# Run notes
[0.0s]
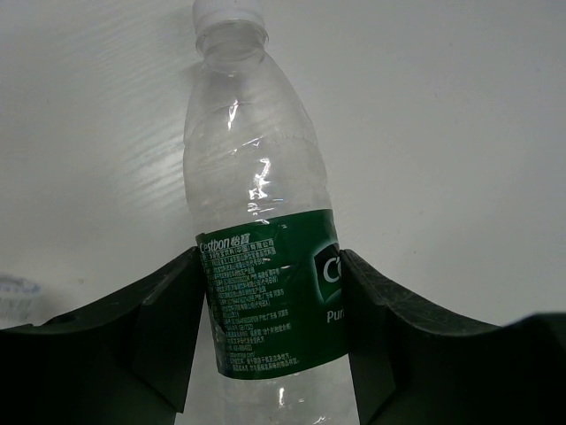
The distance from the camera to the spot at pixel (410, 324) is 6 cm.
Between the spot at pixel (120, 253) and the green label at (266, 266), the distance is 9 cm.
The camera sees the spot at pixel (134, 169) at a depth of 18 cm.
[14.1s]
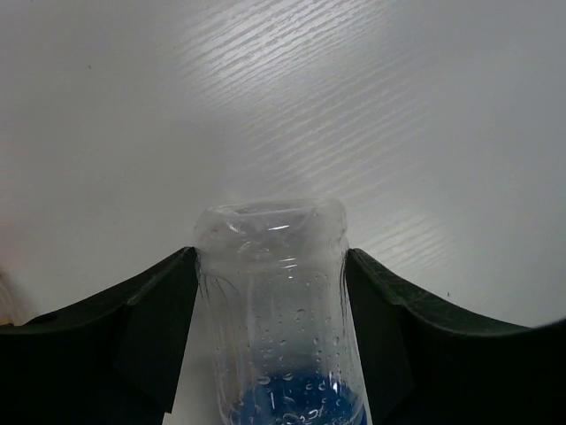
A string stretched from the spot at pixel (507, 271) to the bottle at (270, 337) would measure 14 cm.
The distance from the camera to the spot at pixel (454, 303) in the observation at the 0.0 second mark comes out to 22 cm.
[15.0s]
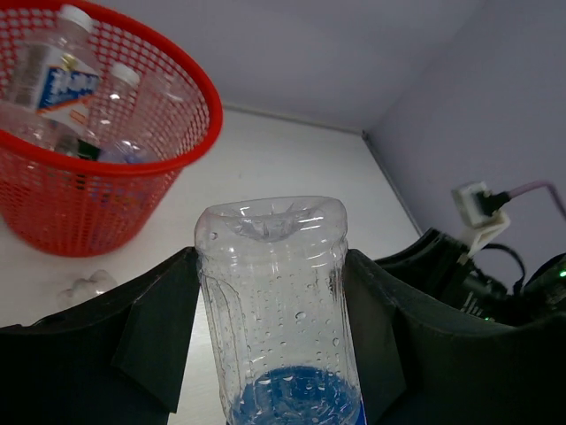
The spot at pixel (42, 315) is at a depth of 38 cm.
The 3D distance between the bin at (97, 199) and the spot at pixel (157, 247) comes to 18 cm.
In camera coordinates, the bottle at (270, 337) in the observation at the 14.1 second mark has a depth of 17 cm.
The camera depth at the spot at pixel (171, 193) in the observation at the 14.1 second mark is 17 cm.
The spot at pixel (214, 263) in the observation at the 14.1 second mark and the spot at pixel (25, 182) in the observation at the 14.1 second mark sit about 10 cm from each other.
